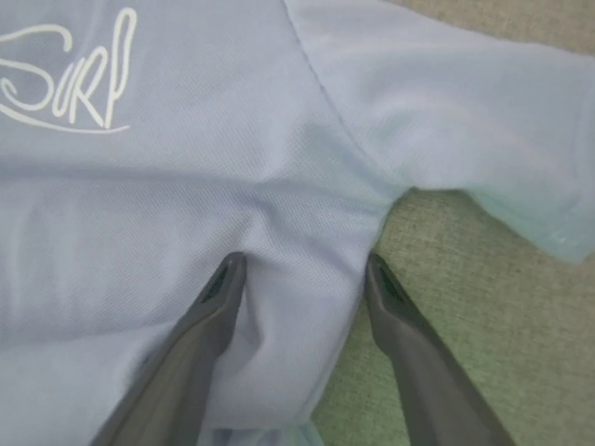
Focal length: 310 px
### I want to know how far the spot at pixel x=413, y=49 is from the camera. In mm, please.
91 mm from the camera.

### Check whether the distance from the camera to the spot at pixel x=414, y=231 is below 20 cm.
yes

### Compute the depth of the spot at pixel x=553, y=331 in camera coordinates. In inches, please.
3.8 in, roughly.

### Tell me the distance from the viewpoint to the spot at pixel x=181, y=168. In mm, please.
Roughly 102 mm.

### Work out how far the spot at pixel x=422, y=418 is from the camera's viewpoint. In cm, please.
Somewhere near 6.3 cm.

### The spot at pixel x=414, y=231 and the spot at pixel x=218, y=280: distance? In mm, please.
About 68 mm apart.

